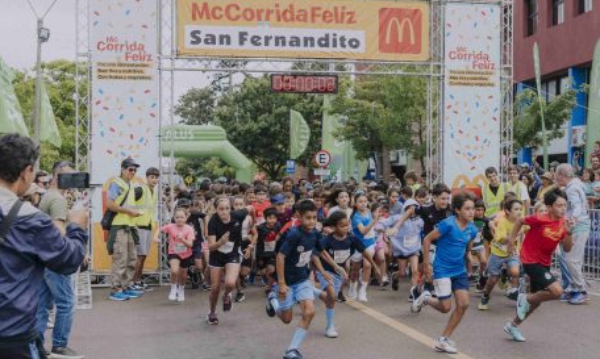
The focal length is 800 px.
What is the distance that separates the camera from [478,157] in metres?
15.2

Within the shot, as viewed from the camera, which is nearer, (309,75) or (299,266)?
(299,266)

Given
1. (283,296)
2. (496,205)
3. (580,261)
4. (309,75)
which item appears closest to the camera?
(283,296)

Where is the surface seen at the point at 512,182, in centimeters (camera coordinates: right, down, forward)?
(348, 4, 1305)

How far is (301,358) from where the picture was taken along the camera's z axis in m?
7.20

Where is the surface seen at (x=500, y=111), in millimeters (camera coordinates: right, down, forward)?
(3879, -1323, 15348)

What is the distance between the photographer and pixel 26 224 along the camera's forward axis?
3543 millimetres

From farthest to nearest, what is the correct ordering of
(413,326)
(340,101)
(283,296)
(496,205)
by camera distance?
1. (340,101)
2. (496,205)
3. (413,326)
4. (283,296)

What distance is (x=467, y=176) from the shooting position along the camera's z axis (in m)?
15.2

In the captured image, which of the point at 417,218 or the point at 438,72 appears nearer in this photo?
the point at 417,218

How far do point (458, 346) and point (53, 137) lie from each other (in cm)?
1682

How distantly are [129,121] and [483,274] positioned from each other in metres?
6.33

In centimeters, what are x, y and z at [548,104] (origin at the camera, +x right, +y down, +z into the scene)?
(814, -246, 2604)

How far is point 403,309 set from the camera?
34.2ft

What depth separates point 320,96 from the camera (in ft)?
151

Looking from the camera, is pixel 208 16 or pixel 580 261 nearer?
pixel 580 261

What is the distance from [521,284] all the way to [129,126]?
7.46 m

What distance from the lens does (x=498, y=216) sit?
36.0ft

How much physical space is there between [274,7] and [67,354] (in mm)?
8446

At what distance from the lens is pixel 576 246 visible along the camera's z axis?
11.4 meters

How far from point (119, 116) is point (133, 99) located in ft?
1.25

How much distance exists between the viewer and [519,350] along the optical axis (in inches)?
302

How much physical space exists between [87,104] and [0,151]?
33.5 ft
